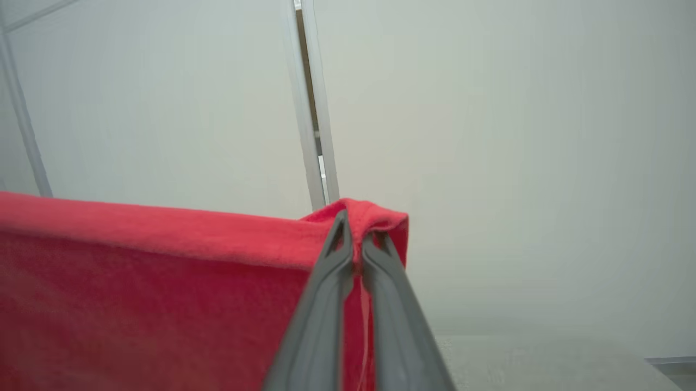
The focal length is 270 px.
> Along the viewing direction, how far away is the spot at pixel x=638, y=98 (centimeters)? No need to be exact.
approximately 53 cm
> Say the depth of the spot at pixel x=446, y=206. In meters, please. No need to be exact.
approximately 0.66 m
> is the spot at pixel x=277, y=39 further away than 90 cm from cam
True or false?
false
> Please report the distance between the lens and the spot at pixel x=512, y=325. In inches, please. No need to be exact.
approximately 27 in
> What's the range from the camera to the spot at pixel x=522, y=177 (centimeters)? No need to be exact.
approximately 62 cm
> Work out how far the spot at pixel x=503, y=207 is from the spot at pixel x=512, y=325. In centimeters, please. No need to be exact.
approximately 32 cm
